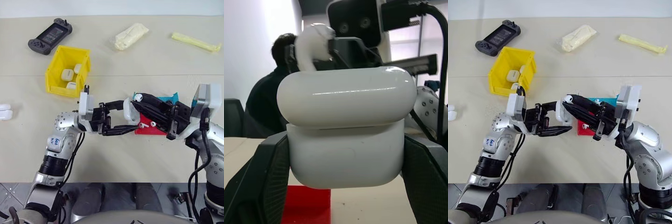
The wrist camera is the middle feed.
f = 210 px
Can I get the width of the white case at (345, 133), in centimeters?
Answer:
4.9
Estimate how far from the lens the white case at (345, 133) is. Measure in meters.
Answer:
0.083
